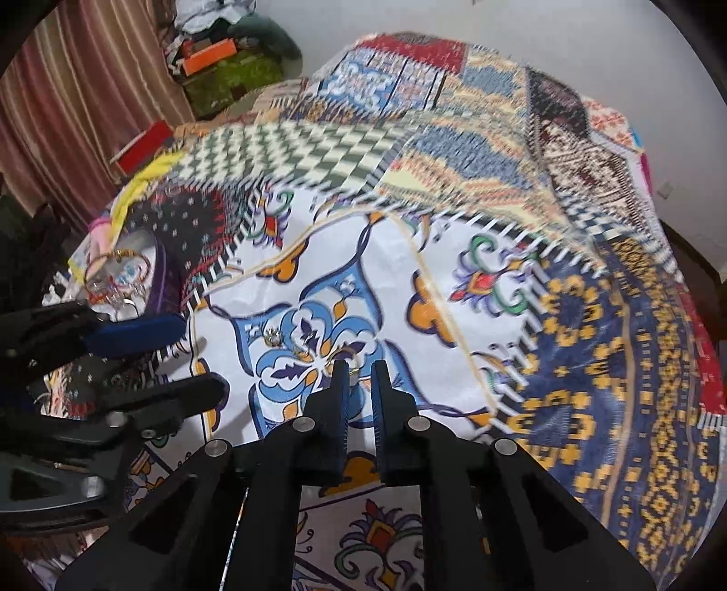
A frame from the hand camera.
[request] What distance separates the surface at x=177, y=376 from the camera? Report lengths in cm. Reply in plain English.
[reply] Approximately 14.3 centimeters.
[request] Let me know the depth of the surface at x=577, y=398. Report lengths in cm. Reply in plain English.
[reply] Close to 9.1 centimeters.
[request] For this image, determine the depth of the surface at x=273, y=205. Report lengths in cm. Reply in plain English.
[reply] It's roughly 18.2 centimeters from the lens.
[request] Tell me: the surface at x=199, y=88 or the surface at x=370, y=195, which is nearer the camera? Reply in plain English.
[reply] The surface at x=370, y=195 is in front.
[request] Please report the distance between the lens and the surface at x=456, y=397. Report lengths in cm. Reply in plain English.
[reply] 12.7 centimeters, roughly.
[request] Distance from the surface at x=577, y=398 to the surface at x=177, y=376? Report lengths in cm. Reply in plain English.
[reply] It comes to 21.5 centimeters.
[request] What is the distance between the camera and the surface at x=139, y=237? Report lengths in cm. Reply in plain English.
[reply] It's about 17.5 centimeters away.
